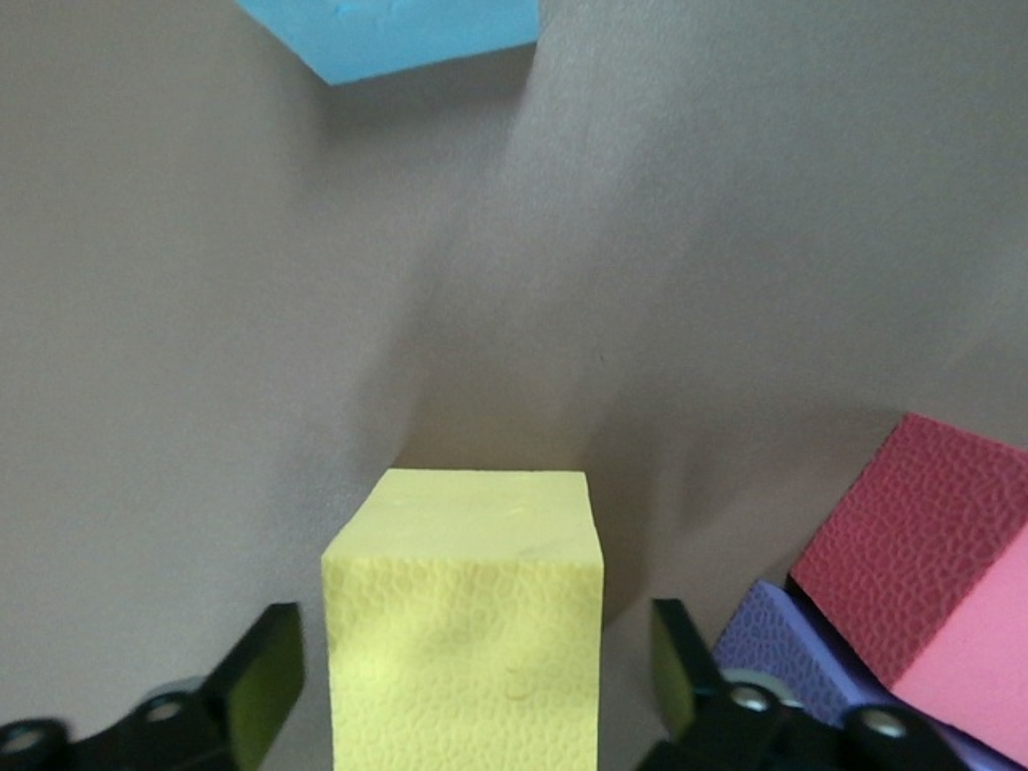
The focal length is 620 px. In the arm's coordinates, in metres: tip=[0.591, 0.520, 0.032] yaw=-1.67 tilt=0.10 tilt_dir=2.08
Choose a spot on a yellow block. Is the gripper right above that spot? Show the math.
Yellow block: at (468, 644)
Spot straight below the gripper: (476, 614)
Gap right in the image ≈ 0.002 m
Gap up in the image ≈ 0.010 m, ignoring height (the point only appears below the landing spot because of the viewpoint)
Image right, in the arm's axes = (cos(yaw), sin(yaw)) = (cos(-1.67), sin(-1.67)) = (-0.099, -0.995)
Image up, in the arm's axes = (-sin(yaw), cos(yaw)) = (0.995, -0.099)
Move = gap right × image right + gap up × image up = 0.002 × (-0.099, -0.995) + 0.010 × (0.995, -0.099) = (0.010, -0.003) m
New position = tip + move = (0.591, 0.520) + (0.010, -0.003) = (0.601, 0.517) m
Length of the move = √(0.010² + (-0.003)²) = 0.010 m
Lined up (within 0.02 m)? 0.010 < 0.02, so yes
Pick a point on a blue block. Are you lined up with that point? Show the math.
Blue block: at (403, 32)
Spot straight below the gripper: (476, 614)
Gap right in the image ≈ -0.016 m
Gap up in the image ≈ 0.145 m
Image right, in the arm's axes = (cos(yaw), sin(yaw)) = (cos(-1.67), sin(-1.67)) = (-0.099, -0.995)
Image up, in the arm's axes = (-sin(yaw), cos(yaw)) = (0.995, -0.099)
Move = gap right × image right + gap up × image up = -0.016 × (-0.099, -0.995) + 0.145 × (0.995, -0.099) = (0.146, 0.002) m
New position = tip + move = (0.591, 0.520) + (0.146, 0.002) = (0.737, 0.522) m
Length of the move = √(0.146² + 0.002²) = 0.146 m
Lined up (within 0.02 m)? 0.146 ≥ 0.02, so no
